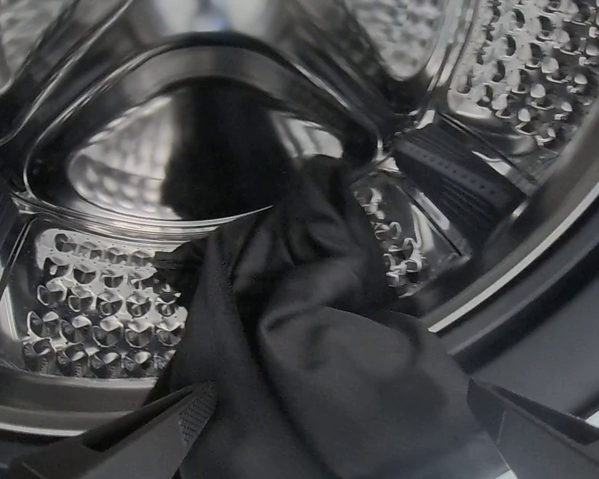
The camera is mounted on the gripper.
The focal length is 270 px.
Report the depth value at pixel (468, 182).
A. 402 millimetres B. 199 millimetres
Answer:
B
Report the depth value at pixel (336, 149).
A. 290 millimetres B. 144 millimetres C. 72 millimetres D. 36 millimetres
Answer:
A
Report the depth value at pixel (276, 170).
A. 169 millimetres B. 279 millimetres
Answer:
B
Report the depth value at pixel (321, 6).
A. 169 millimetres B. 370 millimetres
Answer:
A
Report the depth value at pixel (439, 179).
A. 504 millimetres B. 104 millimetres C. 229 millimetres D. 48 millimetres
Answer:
C
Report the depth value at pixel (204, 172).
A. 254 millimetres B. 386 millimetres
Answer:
A
